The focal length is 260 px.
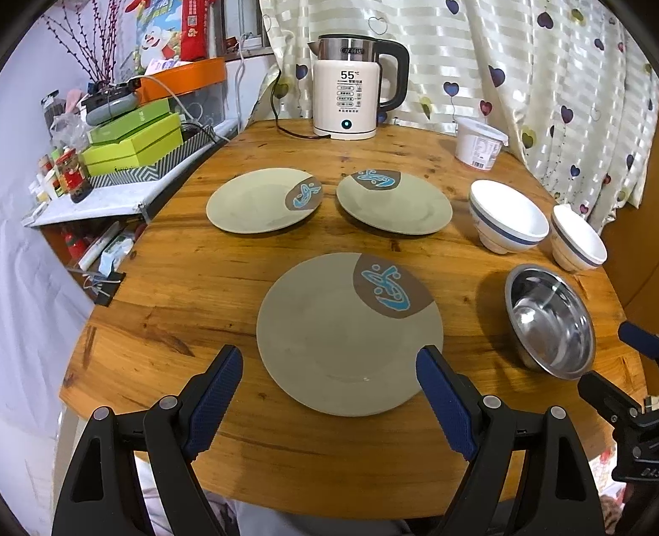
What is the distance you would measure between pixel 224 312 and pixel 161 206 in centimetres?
37.5

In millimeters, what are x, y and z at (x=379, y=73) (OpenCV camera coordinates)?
(107, -415, 433)

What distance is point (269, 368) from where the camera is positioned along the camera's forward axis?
0.573ft

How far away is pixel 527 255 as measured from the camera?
28.3 centimetres

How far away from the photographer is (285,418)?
6.36 inches

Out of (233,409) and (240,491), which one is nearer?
(240,491)

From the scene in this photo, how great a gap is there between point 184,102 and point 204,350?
63.3 centimetres

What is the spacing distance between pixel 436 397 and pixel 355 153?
457mm

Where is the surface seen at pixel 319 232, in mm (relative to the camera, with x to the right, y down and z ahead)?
(-11, -41, 295)

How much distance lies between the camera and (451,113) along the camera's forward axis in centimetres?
60.7

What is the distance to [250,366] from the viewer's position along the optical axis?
0.617ft

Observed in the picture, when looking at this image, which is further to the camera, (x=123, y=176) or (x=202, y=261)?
(x=123, y=176)

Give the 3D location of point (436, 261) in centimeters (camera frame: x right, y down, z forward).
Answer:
(11.7, -0.8, 26.8)

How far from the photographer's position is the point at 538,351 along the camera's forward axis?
0.186 meters

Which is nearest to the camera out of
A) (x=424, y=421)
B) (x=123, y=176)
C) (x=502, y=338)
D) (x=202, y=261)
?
(x=424, y=421)

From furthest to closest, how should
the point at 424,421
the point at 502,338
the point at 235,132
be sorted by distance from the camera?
the point at 235,132, the point at 502,338, the point at 424,421

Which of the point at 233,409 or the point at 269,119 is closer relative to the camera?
the point at 233,409

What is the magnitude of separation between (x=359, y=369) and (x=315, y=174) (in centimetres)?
30.7

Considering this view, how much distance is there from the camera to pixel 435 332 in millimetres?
196

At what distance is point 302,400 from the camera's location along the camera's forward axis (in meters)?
0.159

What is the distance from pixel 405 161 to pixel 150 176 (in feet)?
1.651

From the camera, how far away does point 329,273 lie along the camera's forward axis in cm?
24.1

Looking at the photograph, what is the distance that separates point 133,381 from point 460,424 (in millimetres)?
246
